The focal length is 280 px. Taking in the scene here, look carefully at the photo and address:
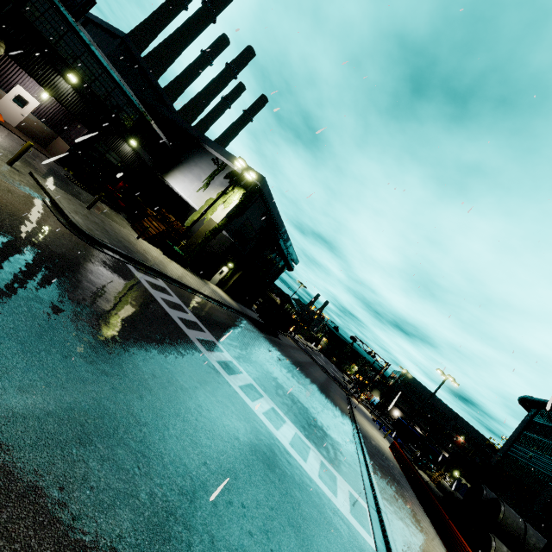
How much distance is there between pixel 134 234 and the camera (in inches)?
833

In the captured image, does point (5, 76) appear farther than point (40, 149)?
No

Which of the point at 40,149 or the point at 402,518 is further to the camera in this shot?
the point at 40,149

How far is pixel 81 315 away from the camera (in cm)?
687

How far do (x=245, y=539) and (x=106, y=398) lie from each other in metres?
3.58

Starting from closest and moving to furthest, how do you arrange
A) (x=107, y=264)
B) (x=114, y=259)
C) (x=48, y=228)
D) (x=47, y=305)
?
(x=47, y=305) < (x=48, y=228) < (x=107, y=264) < (x=114, y=259)

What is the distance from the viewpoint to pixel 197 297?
19781 mm

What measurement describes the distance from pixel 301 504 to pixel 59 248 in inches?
417

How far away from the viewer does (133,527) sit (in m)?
3.67

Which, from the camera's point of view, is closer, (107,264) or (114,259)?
(107,264)

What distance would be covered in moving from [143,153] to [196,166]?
4.73 meters

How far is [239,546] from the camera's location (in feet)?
15.4

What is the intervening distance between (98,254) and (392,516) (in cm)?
1627

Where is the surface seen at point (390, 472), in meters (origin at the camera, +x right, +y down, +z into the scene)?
(7.68, 13.19, 18.55)

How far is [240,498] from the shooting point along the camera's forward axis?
5.71 meters

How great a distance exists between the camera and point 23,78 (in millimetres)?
18484

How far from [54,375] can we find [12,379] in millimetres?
668

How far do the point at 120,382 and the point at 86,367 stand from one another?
2.43 ft

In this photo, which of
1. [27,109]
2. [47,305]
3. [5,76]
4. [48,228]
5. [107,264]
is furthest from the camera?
[27,109]

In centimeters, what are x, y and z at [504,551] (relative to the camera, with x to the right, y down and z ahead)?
(1224, 1473, 1475)

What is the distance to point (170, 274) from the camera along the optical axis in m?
17.8

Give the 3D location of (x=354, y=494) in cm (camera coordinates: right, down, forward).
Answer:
(311, 862, 1088)

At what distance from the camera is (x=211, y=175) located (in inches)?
1043
